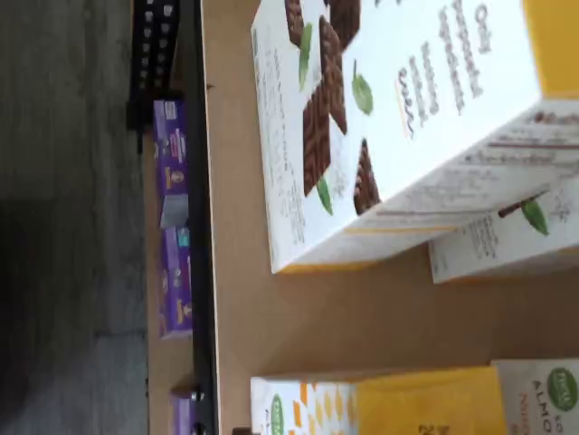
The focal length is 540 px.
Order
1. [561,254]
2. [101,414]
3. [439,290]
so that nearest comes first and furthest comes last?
[561,254] < [439,290] < [101,414]

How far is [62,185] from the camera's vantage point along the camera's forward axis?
97.1 cm

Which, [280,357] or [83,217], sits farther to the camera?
[83,217]

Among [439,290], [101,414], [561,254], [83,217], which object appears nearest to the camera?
[561,254]

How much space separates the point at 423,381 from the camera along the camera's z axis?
147 mm

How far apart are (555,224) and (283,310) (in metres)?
0.13

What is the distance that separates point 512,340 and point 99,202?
83.0cm

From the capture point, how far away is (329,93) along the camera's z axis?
0.19m

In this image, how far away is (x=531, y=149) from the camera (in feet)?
0.42

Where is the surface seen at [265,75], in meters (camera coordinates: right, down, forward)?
(-0.016, -0.078, 0.281)

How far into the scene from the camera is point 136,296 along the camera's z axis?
3.148ft

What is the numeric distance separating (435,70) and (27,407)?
925 millimetres

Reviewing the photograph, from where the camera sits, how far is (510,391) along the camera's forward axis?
28.7 centimetres

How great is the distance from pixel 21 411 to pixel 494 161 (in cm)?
92.7

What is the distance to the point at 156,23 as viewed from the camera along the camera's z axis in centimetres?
71.2

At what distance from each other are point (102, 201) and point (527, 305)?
0.83 meters

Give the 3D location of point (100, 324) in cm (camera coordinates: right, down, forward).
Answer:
(-33.3, 16.5, 93.1)

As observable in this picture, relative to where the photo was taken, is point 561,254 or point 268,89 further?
point 268,89

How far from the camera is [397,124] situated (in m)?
0.15

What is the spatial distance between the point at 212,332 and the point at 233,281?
0.03 metres

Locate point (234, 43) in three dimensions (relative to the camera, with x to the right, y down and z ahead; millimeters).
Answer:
(-35, -104, 310)

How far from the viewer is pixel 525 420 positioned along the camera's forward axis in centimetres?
27.7
